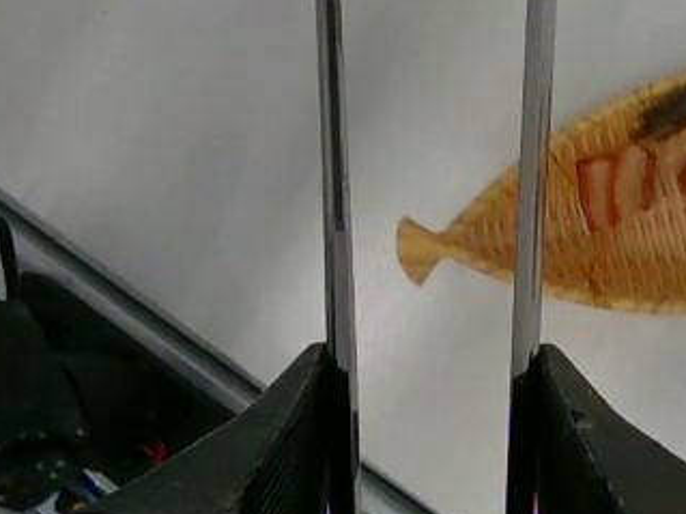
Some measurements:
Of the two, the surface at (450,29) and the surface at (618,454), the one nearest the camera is the surface at (618,454).
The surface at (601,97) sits 40.1 cm from the camera.
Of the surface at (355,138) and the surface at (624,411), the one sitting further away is the surface at (355,138).
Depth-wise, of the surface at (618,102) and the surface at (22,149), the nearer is the surface at (618,102).
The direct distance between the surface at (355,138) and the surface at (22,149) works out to 22.5 cm.
